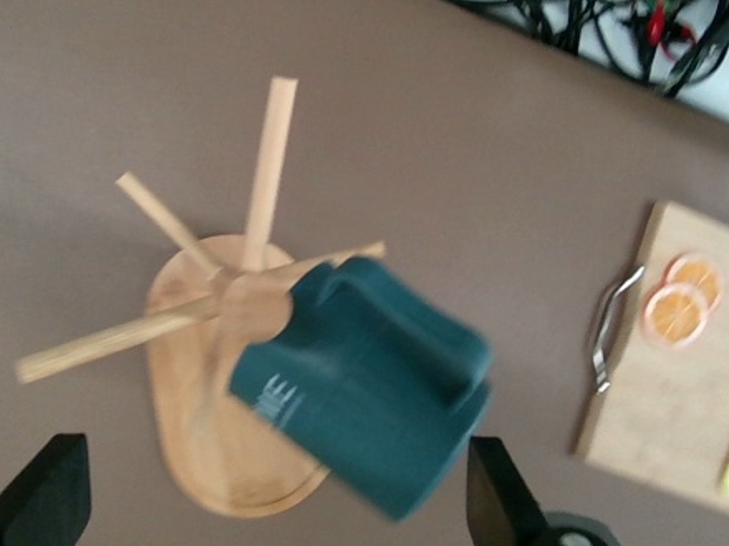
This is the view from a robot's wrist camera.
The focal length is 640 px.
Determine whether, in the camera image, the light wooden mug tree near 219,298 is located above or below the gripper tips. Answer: Above.
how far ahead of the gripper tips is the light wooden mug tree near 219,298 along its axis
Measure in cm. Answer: 10.7cm.
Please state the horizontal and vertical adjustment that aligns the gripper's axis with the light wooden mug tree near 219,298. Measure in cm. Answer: Left 3.1cm, up 2.5cm.
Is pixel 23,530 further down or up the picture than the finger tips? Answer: Down.
